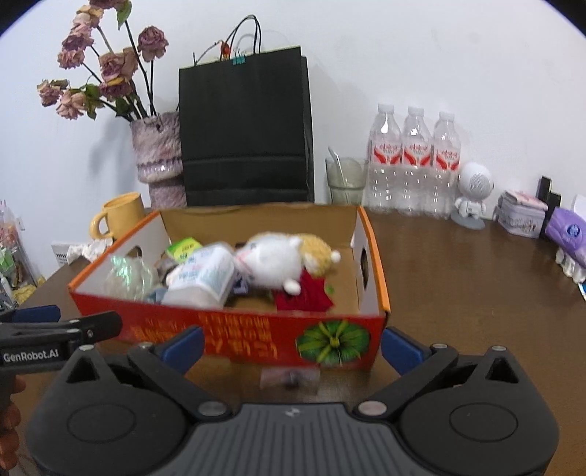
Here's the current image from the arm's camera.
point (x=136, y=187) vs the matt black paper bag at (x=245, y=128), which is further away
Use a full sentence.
Comparing point (x=136, y=187) with the matt black paper bag at (x=245, y=128), the object at greater depth is point (x=136, y=187).
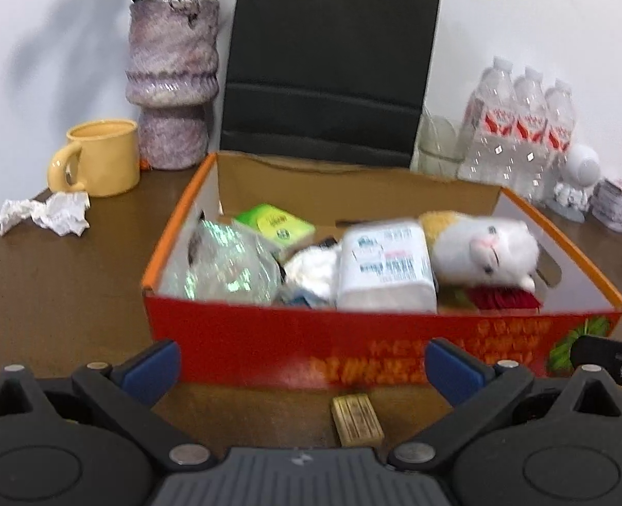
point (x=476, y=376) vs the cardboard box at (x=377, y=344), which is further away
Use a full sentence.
Comparing point (x=476, y=376) with the cardboard box at (x=377, y=344), the object at greater depth is the cardboard box at (x=377, y=344).
